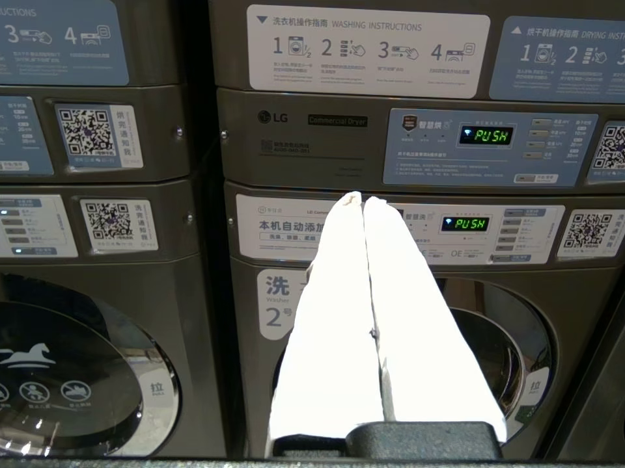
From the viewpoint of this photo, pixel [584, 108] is 55 centimeters away.
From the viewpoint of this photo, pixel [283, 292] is 70 centimeters away.
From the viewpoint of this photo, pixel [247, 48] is 52 centimeters away.
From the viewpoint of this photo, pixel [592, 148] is 58 centimeters away.
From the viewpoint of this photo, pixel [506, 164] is 58 centimeters away.
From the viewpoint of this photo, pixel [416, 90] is 53 centimeters away.
